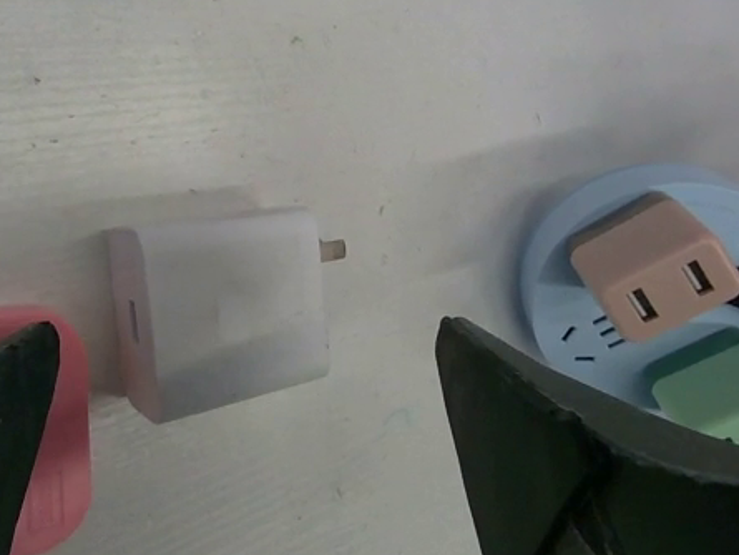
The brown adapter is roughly 40 mm across.
